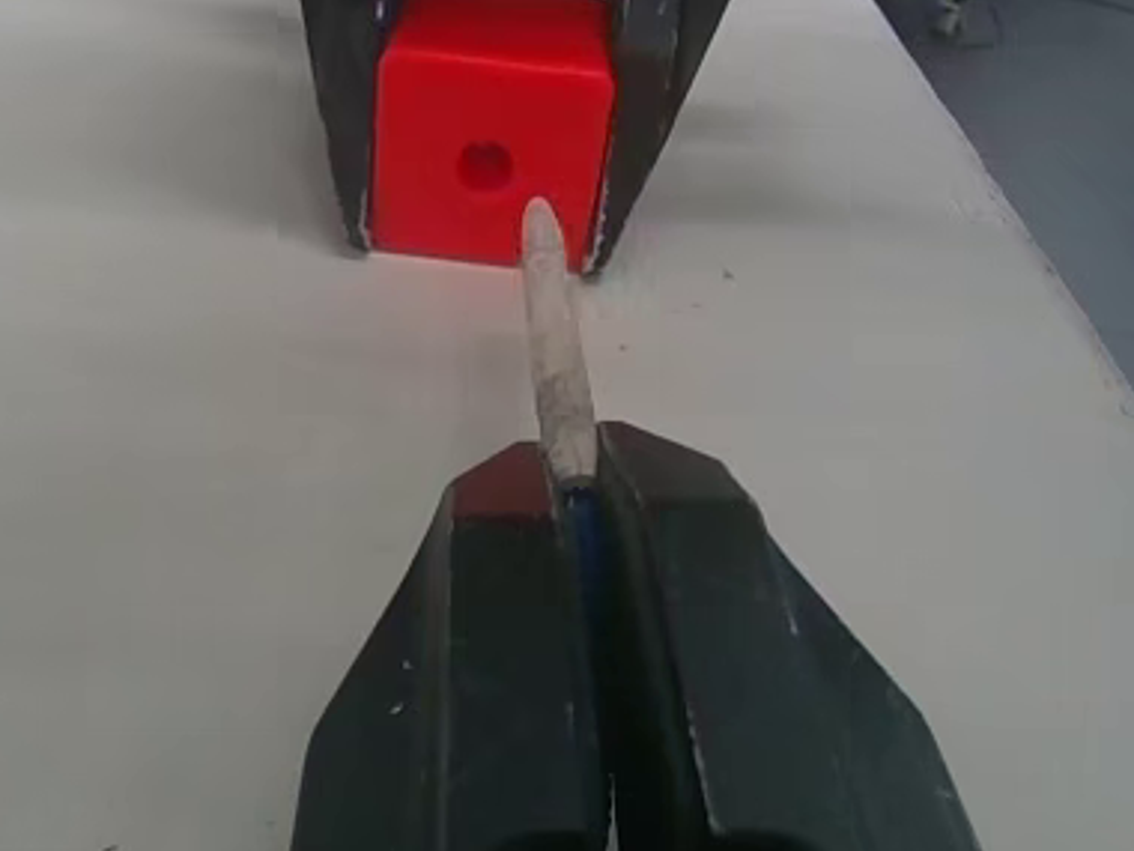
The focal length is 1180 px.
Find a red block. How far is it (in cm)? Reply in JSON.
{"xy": [490, 76], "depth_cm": 14.5}
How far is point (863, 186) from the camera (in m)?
0.192
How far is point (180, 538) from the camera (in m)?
0.117
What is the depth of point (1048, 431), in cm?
14.5
